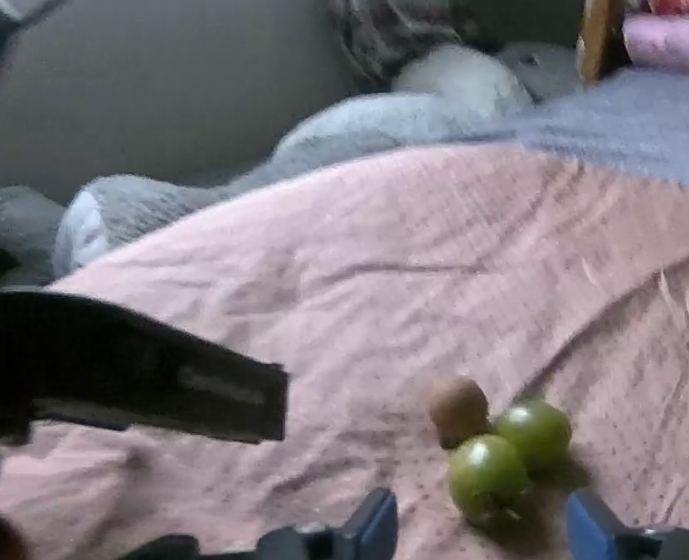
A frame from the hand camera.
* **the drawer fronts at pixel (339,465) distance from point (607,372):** No drawer fronts in this image.
* **range to point (604,448):** 22.4 cm.
* **farther from camera (point (377,25) vs point (225,484)):** Point (377,25).
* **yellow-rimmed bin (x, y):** No yellow-rimmed bin visible.
